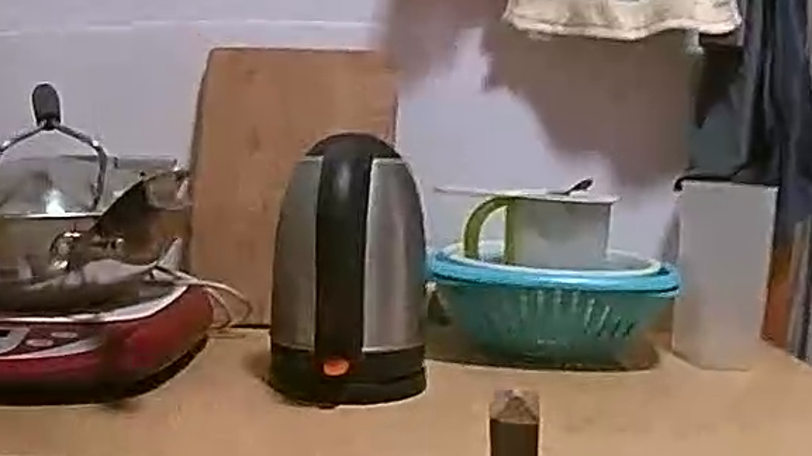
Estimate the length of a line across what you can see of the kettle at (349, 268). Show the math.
True size ≈ 13.5 cm
Edges: (273, 268), (424, 268)
Apparent size = 424 − 273 = 151 px
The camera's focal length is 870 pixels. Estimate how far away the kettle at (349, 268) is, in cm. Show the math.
Depth = focal length × true size / apparent size = 870 × 13.5 / 151 = 77.8 cm
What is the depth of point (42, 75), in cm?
101.9
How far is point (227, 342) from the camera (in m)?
0.942
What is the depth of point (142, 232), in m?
0.792
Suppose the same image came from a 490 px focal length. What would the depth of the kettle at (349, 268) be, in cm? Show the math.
Depth = focal length × true size / apparent size = 490 × 13.5 / 151 = 43.8 cm
